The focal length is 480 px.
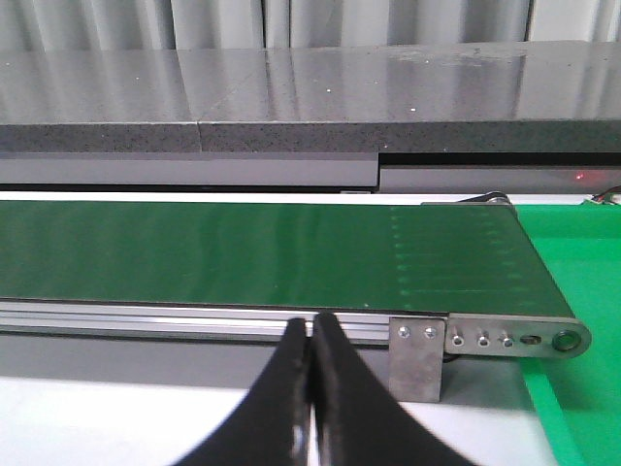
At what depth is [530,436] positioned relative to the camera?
292 millimetres

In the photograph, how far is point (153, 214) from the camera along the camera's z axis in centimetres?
42.1

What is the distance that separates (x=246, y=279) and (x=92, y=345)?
0.486 feet

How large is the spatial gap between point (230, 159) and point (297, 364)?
54.5cm

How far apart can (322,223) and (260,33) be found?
35.47 inches

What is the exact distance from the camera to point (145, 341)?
380 millimetres

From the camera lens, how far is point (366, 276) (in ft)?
1.070

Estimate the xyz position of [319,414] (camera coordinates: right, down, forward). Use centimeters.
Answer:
(0.2, 3.6, 9.1)

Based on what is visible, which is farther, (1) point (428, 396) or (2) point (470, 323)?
(1) point (428, 396)

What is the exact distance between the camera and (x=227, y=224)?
0.400 m

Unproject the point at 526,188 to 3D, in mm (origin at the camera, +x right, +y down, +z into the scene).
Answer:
(270, -41, 594)

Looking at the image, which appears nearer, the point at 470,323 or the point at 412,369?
the point at 470,323

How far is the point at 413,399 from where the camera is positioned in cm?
31.7

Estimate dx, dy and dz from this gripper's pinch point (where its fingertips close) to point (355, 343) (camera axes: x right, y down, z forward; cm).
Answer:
(2.8, 4.6, 18.9)

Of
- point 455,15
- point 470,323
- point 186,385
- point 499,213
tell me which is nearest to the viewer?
point 470,323

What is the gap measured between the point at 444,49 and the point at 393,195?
546 millimetres

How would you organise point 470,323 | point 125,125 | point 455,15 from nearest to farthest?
point 470,323 → point 125,125 → point 455,15

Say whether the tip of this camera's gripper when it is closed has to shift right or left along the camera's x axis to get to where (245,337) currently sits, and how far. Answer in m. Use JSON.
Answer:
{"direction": "left", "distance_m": 0.044}

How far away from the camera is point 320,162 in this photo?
603 mm

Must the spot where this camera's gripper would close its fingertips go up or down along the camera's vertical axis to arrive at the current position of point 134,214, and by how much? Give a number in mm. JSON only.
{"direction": "up", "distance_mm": 39}

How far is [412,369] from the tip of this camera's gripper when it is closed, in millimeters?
209

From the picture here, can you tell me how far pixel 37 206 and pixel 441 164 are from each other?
448 mm

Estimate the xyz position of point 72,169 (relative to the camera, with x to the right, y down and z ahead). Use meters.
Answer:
(-0.314, -0.070, 0.644)

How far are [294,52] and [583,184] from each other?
26.24 inches

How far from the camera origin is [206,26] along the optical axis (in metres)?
1.194

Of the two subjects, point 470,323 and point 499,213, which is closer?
point 470,323

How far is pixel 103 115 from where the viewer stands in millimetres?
629
